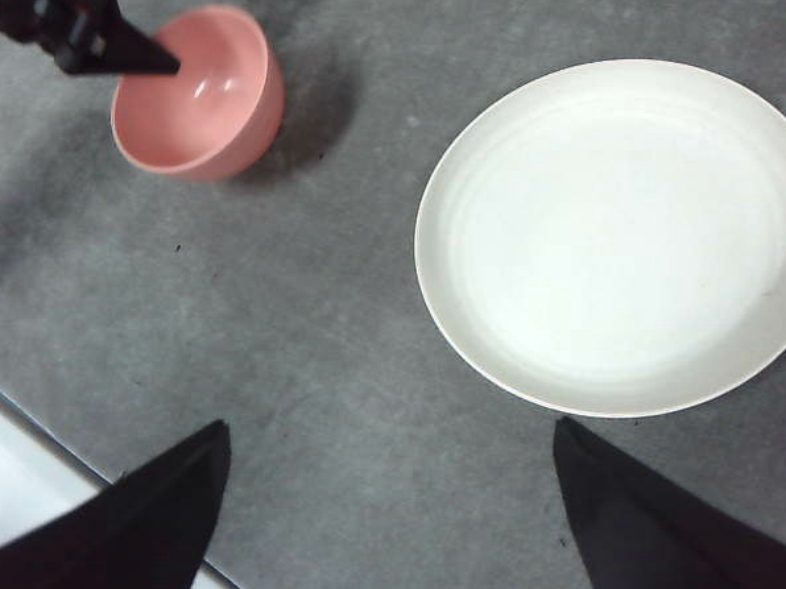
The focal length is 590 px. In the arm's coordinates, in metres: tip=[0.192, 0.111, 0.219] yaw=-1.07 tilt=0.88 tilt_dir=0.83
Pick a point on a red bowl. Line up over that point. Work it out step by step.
Red bowl: pixel (203, 92)
Spot straight below the gripper: (538, 522)
Error right in the image ≈ -0.208 m
Error up in the image ≈ 0.300 m
Image right, in the arm's axes = (cos(yaw), sin(yaw)) = (cos(-1.07), sin(-1.07)) = (0.480, -0.877)
Image up, in the arm's axes = (-sin(yaw), cos(yaw)) = (0.877, 0.480)
Move = error right * image right + error up * image up = -0.208 * (0.480, -0.877) + 0.300 * (0.877, 0.480) = (0.163, 0.326) m
Target = tip + move = (0.192, 0.111) + (0.163, 0.326) = (0.355, 0.437) m
Distance to move = sqrt(0.163^2 + 0.326^2) = 0.364 m
Lined up before the move (within 0.02 m)? 0.364 >= 0.02, so no
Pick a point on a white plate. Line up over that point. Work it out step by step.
White plate: pixel (612, 233)
Spot straight below the gripper: (538, 522)
Error right in the image ≈ 0.055 m
Error up in the image ≈ 0.147 m
Image right, in the arm's axes = (cos(yaw), sin(yaw)) = (cos(-1.07), sin(-1.07)) = (0.480, -0.877)
Image up, in the arm's axes = (-sin(yaw), cos(yaw)) = (0.877, 0.480)
Move = error right * image right + error up * image up = 0.055 * (0.480, -0.877) + 0.147 * (0.877, 0.480) = (0.155, 0.022) m
Target = tip + move = (0.192, 0.111) + (0.155, 0.022) = (0.347, 0.133) m
Distance to move = sqrt(0.155^2 + 0.022^2) = 0.157 m
Lined up before the move (within 0.02 m)? 0.157 >= 0.02, so no
